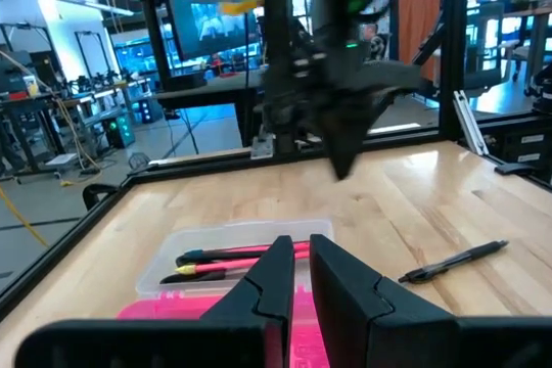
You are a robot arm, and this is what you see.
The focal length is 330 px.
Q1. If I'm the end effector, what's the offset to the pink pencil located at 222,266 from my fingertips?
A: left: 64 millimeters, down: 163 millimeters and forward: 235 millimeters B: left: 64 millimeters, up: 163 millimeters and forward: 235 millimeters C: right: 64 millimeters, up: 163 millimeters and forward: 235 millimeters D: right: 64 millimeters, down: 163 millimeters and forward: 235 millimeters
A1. A

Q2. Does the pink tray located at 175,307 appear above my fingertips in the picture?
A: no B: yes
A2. A

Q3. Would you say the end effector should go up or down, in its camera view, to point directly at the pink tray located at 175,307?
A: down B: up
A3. A

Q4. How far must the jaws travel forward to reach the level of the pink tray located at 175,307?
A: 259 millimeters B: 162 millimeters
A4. B

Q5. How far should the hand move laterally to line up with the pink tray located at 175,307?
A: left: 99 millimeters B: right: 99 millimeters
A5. A

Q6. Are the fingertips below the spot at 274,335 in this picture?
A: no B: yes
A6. A

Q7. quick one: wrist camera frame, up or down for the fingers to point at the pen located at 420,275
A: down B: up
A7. A

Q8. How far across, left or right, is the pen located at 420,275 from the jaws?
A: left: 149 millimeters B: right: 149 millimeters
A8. B

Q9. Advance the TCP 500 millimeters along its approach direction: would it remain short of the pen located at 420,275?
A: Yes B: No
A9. B

